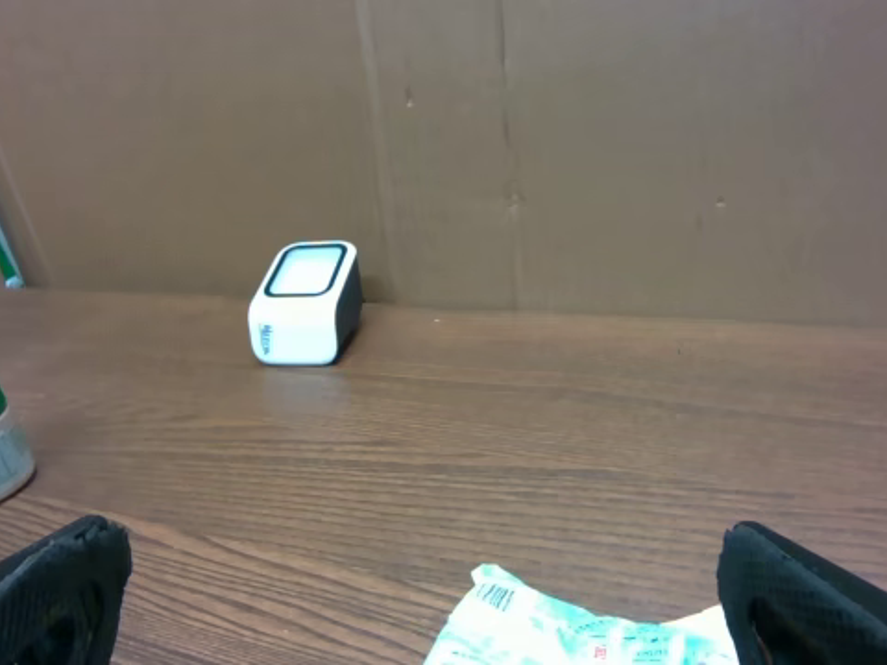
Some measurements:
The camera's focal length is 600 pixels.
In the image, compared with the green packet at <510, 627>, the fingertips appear higher.
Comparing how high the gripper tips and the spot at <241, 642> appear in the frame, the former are higher.
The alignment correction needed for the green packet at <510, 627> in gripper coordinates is 34 millimetres to the right and 163 millimetres down.
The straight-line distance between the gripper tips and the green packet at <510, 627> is 204 millimetres.
